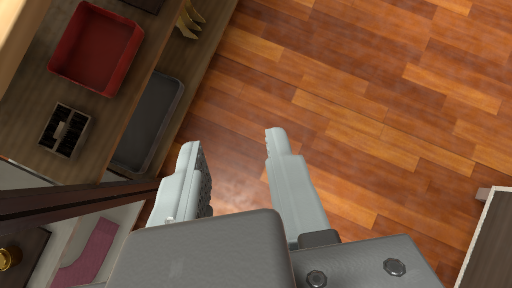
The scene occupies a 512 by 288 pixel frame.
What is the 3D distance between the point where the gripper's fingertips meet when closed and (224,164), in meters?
0.931

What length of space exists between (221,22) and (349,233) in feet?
2.971

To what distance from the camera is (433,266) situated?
1.017 metres

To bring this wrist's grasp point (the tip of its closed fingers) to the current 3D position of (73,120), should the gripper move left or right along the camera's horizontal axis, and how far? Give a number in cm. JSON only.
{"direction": "left", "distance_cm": 40.6}

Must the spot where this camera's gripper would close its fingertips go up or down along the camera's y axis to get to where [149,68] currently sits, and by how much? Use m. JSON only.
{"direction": "up", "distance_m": 0.185}

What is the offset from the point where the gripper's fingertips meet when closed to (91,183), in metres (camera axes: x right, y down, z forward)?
(-0.367, 0.084, 0.489)

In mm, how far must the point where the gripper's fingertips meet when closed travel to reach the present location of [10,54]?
292

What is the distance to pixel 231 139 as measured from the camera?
1.087 meters

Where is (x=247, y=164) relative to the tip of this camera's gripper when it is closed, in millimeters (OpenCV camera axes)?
(-22, 72, 918)

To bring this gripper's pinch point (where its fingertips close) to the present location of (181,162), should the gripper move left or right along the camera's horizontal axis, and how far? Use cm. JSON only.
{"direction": "left", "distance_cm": 2.5}

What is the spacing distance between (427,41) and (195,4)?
89.7cm

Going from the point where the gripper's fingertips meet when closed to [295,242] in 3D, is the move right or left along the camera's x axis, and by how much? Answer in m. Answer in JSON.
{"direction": "right", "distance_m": 0.023}

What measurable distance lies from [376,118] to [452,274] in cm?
62.1

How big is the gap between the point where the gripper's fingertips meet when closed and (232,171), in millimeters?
927

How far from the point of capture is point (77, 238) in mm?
976

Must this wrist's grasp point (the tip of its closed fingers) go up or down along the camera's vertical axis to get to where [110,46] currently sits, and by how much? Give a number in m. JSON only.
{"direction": "up", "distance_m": 0.239}

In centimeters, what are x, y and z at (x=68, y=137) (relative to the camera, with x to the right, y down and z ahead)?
(-43.0, -1.5, 64.5)

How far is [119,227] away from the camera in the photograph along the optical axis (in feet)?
3.195

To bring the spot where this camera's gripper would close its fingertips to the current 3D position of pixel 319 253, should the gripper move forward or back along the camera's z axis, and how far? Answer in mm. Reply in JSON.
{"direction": "back", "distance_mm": 88}

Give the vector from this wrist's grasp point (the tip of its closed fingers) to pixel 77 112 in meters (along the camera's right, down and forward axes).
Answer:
(-0.402, -0.079, 0.492)
